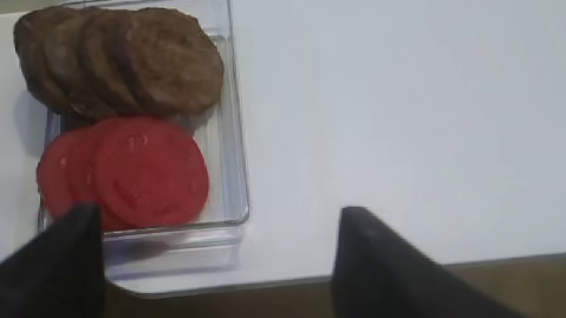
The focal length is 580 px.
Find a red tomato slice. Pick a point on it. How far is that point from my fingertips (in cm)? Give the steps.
Where the fingertips would meet: pixel (218, 248), depth ≈ 12.2 cm
Red tomato slice: pixel (153, 177), depth ≈ 38.6 cm
Ahead = object depth - fingertip depth = 38.6 - 12.2 = 26.4 cm
Right of the fingertips ≈ -4.5 cm
Down from the fingertips ≈ 0.7 cm
Total distance = √(ahead² + right² + down²) = √(26.4² + (-4.5)² + 0.7²) = 26.8 cm
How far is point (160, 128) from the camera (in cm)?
40.3
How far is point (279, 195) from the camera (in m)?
0.408
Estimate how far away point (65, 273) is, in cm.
11.0
